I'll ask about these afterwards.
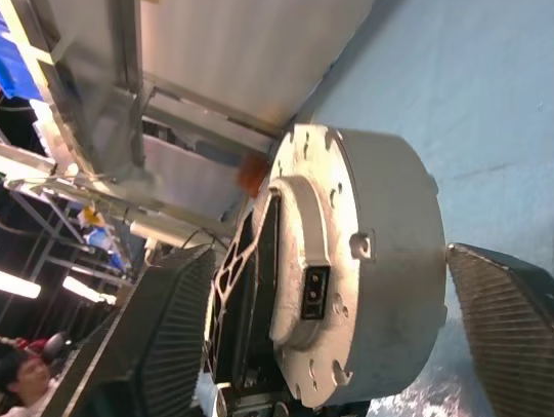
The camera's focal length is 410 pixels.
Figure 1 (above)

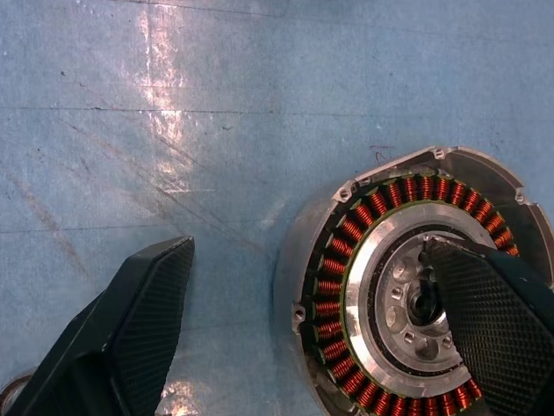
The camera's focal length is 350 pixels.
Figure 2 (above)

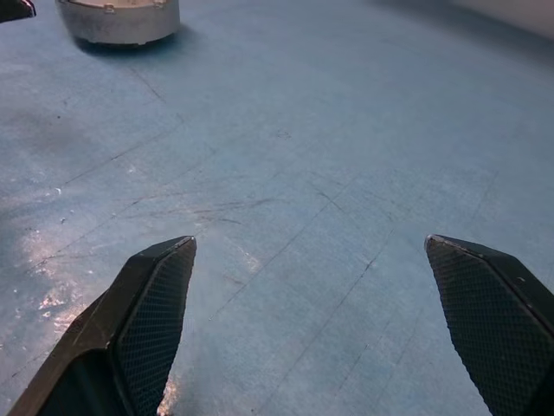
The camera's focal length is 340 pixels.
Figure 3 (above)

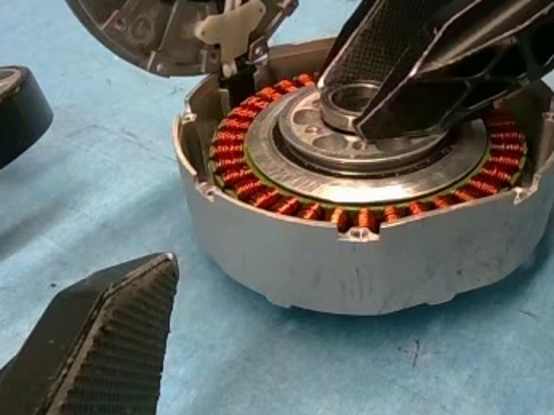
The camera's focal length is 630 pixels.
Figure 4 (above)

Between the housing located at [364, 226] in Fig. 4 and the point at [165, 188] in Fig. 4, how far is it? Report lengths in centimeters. About 8.5 cm.
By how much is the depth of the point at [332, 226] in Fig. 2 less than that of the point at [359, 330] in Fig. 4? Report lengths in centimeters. 4.4 cm.
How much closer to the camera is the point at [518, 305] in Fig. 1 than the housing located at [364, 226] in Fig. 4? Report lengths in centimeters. 6.2 cm.
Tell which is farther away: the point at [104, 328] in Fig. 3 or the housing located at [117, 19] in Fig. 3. The housing located at [117, 19] in Fig. 3.
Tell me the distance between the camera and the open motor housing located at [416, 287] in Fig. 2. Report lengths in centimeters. About 11.0 cm.
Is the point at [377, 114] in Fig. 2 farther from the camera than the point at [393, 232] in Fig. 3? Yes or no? No.
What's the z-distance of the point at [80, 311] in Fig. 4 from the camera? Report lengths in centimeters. About 8.1 cm.
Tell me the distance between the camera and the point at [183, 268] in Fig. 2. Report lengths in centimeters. About 8.9 cm.
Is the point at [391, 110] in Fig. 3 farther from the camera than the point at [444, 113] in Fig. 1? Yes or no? No.
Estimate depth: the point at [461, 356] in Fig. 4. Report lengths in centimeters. About 14.0 cm.
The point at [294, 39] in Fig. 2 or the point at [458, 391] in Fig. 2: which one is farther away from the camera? The point at [294, 39] in Fig. 2.
